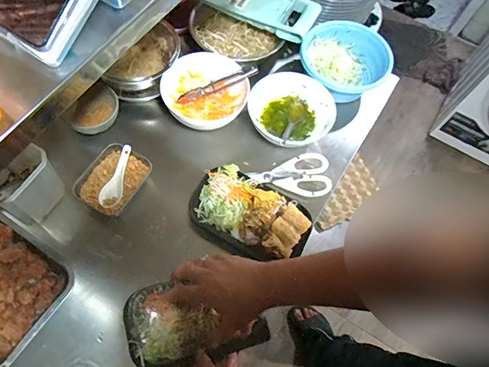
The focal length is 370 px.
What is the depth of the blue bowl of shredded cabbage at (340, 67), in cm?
83.2
